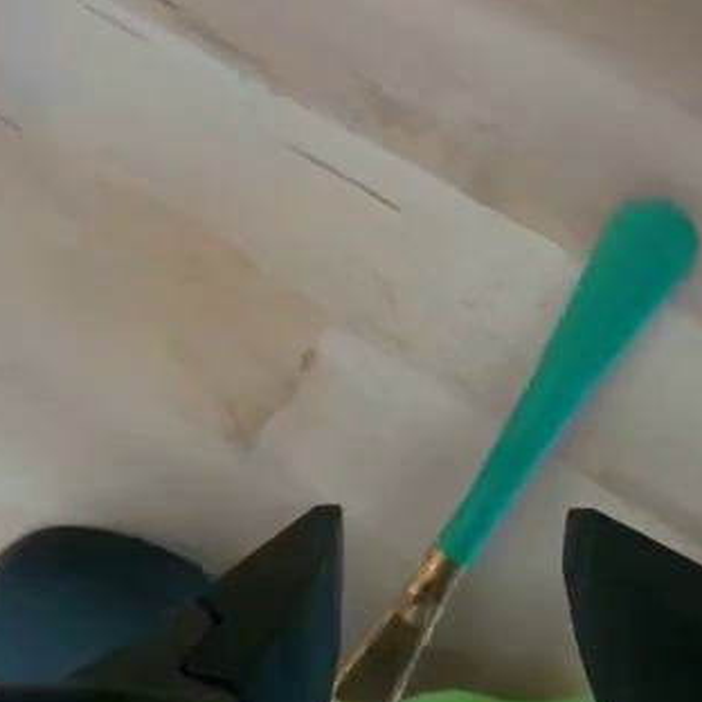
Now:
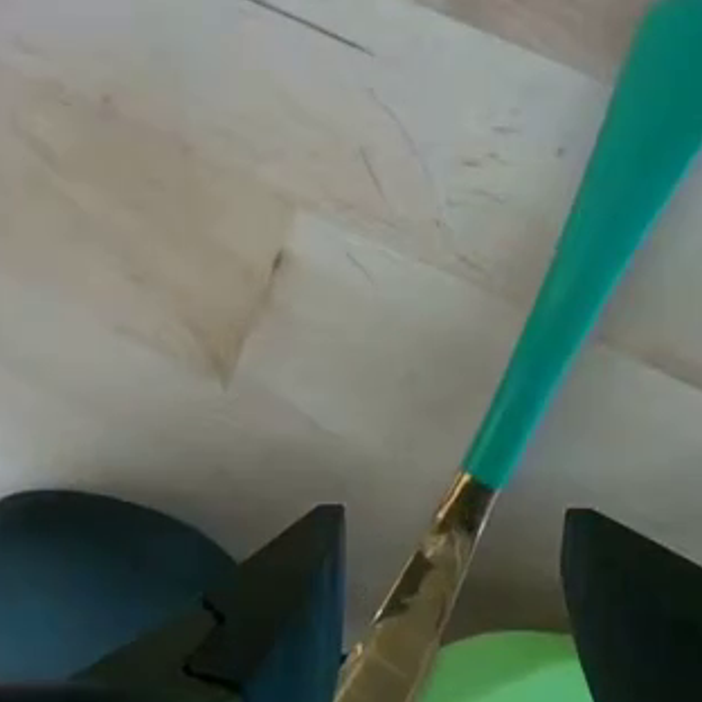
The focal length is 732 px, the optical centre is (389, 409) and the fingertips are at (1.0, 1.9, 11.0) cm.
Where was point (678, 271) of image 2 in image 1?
[626, 409]
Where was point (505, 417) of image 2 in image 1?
[475, 509]
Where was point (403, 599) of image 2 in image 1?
[377, 651]
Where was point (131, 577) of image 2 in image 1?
[139, 608]
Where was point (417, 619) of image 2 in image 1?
[389, 667]
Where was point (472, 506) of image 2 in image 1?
[442, 578]
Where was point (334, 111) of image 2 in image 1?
[368, 251]
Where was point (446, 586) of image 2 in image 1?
[414, 643]
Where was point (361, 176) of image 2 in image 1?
[383, 302]
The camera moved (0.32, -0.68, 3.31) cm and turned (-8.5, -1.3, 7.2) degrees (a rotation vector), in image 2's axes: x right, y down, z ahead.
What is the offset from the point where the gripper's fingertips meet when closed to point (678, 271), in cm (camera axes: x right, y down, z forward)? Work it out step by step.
Same point in image 1: (626, 409)
Lens distortion: small
Without the rotation = (626, 409) rotated by (8.5, 1.3, -7.2) degrees = (639, 268)
Parallax in x = 639 - 678 = -39 px
Pixels from centre = 639 - 389 = 250 px
Depth = (focal length * move right - pixels from centre * move ahead) / parallax = (732 * 0.32 - 250 * 3.31) / (-39) = (234.24 - 827.5) / (-39) = -593.26 / (-39) = 15.2 cm
Right of the camera = (x - centre x) * depth / focal length = (678 - 389) * 15.2 / 732 = 6.0 cm
Down from the camera = (y - centre y) * depth / focal length = (271 - 409) * 15.2 / 732 = -2.9 cm
From the fingertips = (right, down, depth) - fingertips = (6.0, -2.9, 15.2) - (1.0, 1.9, 11.0) = (5.0, -4.8, 4.2) cm
Would the fingertips close on that exact spot? no
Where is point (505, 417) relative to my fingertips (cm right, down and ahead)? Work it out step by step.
Same point in image 1: (475, 509)
Lens distortion: small
Without the rotation = (475, 509) rotated by (8.5, 1.3, -7.2) degrees = (496, 388)
Parallax in y = 388 - 417 = -29 px
Pixels from centre = 388 - 409 = -21 px
Depth = (focal length * move down - pixels from centre * move ahead) / parallax = (732 * (-0.68) - (-21) * 3.31) / (-29) = (-497.76 - (-69.51)) / (-29) = -428.25 / (-29) = 14.8 cm
Right of the camera = (x - centre x) * depth / focal length = (505 - 389) * 14.8 / 732 = 2.3 cm
Down from the camera = (y - centre y) * depth / focal length = (417 - 409) * 14.8 / 732 = 0.2 cm
From the fingertips = (right, down, depth) - fingertips = (2.3, 0.2, 14.8) - (1.0, 1.9, 11.0) = (1.3, -1.7, 3.8) cm
Would the fingertips close on that exact spot? no
